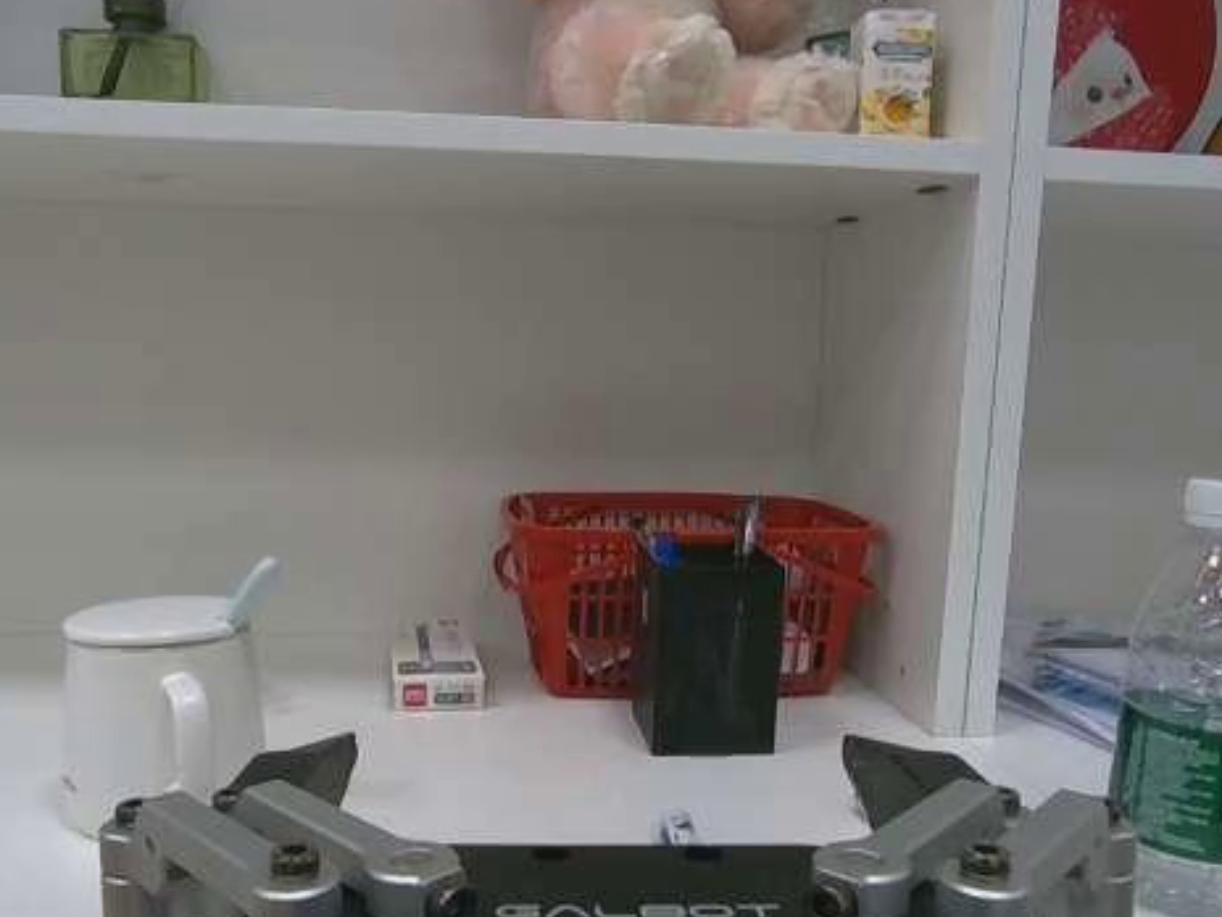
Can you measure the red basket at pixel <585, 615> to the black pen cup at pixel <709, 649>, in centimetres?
It comes to 10.7 cm.
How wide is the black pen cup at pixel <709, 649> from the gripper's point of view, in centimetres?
About 7.7 cm, judging by the image.
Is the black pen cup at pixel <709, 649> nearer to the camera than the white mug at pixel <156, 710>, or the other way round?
Pretty sure it's the white mug.
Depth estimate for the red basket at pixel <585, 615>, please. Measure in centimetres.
Approximately 65.1 cm.
